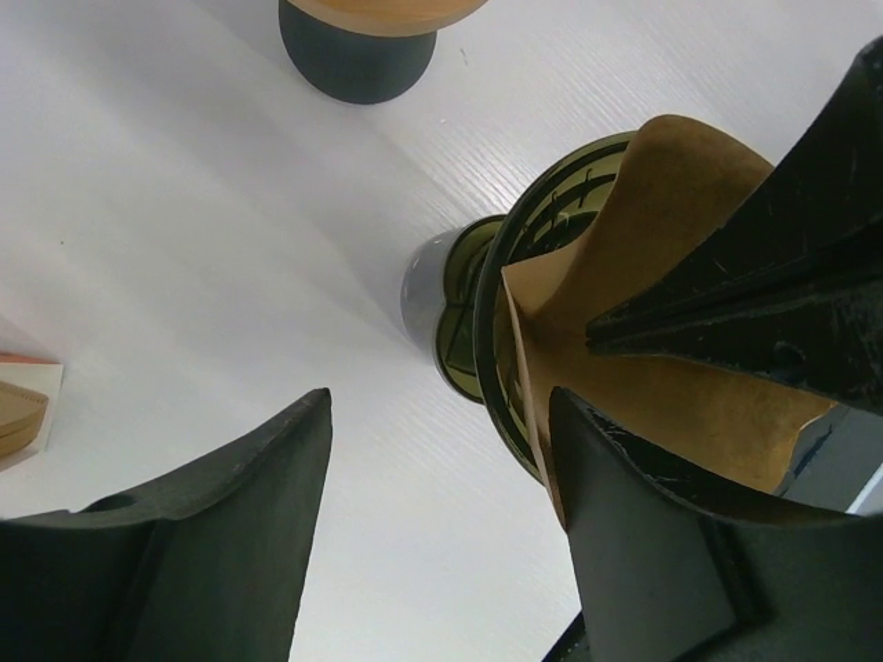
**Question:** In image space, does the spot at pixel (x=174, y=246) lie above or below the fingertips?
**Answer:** Above.

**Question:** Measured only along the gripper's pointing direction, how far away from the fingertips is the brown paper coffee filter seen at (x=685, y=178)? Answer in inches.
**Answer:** Approximately 1.7 inches.

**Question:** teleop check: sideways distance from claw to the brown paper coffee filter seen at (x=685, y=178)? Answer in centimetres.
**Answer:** Right: 6.7 centimetres.

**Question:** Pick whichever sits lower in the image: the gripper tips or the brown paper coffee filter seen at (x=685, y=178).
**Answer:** The gripper tips.

